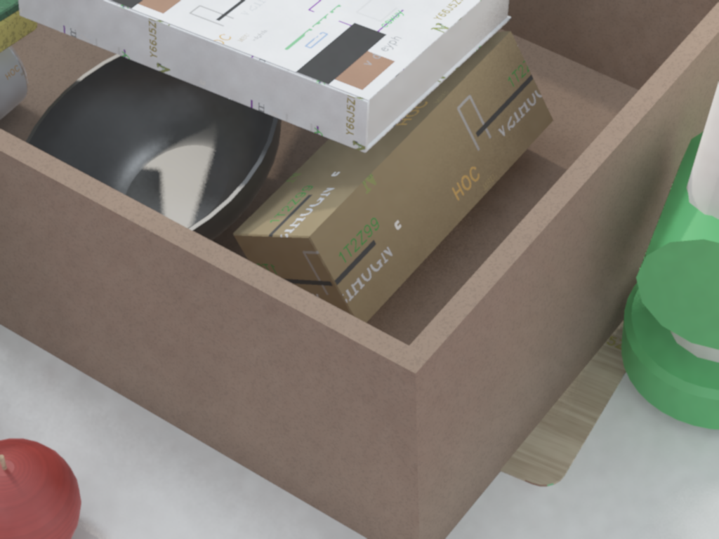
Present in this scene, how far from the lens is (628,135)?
3.593ft

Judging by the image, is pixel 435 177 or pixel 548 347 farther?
pixel 435 177

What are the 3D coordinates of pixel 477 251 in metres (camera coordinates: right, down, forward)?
(0.073, -0.011, 1.266)

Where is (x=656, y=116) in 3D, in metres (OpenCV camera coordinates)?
(0.162, -0.083, 1.120)

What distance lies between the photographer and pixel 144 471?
116.7 cm

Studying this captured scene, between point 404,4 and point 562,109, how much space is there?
0.178 m

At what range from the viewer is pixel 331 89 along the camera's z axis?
3.762 ft

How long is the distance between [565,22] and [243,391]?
0.391 metres

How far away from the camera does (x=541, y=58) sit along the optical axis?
1380 mm

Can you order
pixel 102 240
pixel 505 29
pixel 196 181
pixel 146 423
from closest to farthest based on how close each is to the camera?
1. pixel 102 240
2. pixel 146 423
3. pixel 196 181
4. pixel 505 29

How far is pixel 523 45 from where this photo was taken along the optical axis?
1.389 metres

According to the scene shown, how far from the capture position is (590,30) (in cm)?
134.8

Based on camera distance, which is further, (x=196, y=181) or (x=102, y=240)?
(x=196, y=181)

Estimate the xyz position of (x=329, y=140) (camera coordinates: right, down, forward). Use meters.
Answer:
(-0.018, -0.078, 1.251)

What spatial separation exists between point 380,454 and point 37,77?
17.89 inches

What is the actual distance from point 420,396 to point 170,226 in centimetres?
16.1

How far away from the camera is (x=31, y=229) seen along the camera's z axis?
1138 millimetres

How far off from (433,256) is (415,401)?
0.880ft

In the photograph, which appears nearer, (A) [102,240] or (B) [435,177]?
(A) [102,240]

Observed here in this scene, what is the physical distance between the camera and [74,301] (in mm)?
1163

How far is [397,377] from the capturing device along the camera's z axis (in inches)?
39.49

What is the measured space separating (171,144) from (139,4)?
133 mm

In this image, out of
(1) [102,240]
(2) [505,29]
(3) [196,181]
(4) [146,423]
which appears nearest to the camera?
(1) [102,240]
